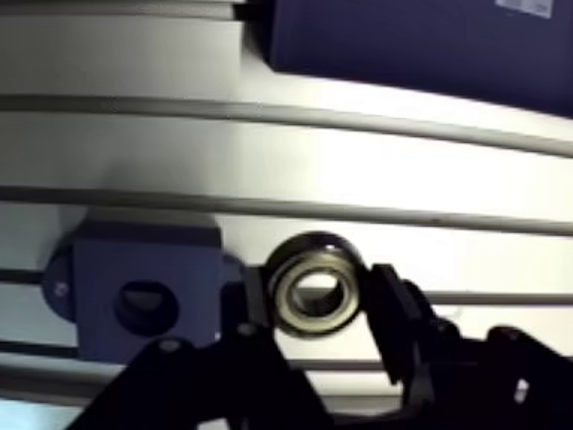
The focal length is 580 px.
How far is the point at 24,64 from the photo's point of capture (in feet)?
0.838

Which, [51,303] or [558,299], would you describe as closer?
[51,303]

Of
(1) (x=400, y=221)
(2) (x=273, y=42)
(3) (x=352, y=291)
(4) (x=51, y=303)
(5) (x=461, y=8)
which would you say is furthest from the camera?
(1) (x=400, y=221)

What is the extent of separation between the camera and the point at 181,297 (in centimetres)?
28.7

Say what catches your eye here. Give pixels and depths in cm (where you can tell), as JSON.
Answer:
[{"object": "housing", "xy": [145, 296], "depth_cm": 30.9}, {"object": "bearing", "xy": [317, 285]}]

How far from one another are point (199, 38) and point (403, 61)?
0.101 m

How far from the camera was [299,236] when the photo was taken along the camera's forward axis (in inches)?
7.26

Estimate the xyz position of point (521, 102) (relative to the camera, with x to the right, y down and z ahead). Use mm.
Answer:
(129, -61, 290)

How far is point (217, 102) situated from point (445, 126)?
123 mm

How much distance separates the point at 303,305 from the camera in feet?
0.599

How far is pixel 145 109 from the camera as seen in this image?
27.8 cm

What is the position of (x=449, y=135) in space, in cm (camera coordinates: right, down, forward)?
(9.0, -4.4, 30.4)

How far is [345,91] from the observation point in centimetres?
28.3

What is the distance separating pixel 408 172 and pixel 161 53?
0.142 meters

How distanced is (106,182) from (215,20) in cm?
9.9

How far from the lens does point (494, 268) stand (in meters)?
0.333

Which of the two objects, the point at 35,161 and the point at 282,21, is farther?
the point at 35,161

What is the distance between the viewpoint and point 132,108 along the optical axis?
276 millimetres
